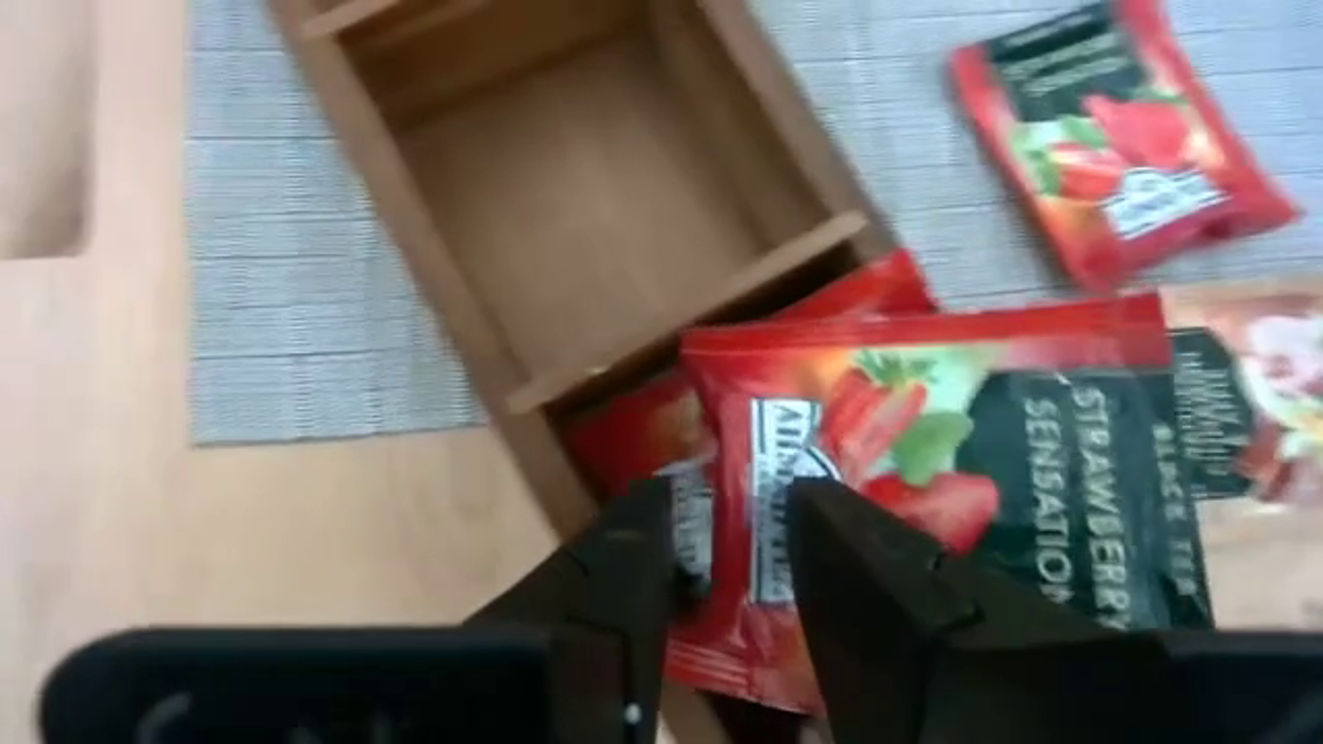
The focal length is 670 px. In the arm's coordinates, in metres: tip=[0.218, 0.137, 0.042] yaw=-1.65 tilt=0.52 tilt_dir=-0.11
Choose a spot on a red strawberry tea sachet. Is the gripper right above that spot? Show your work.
Red strawberry tea sachet: at (941, 466)
Going straight down, the gripper lands at: (728, 490)
Offset right in the image ≈ 0.032 m
Offset up in the image ≈ 0.005 m
Image right, in the arm's axes = (cos(yaw), sin(yaw)) = (cos(-1.65), sin(-1.65)) = (-0.079, -0.997)
Image up, in the arm's axes = (-sin(yaw), cos(yaw)) = (0.997, -0.079)
Move = offset right × image right + offset up × image up = 0.032 × (-0.079, -0.997) + 0.005 × (0.997, -0.079) = (0.002, -0.032) m
Goal = tip + move = (0.218, 0.137) + (0.002, -0.032) = (0.220, 0.105) m
Distance to move = √(0.002² + (-0.032)²) = 0.032 m
Lined up (within 0.02 m)? 0.032 ≥ 0.02, so no
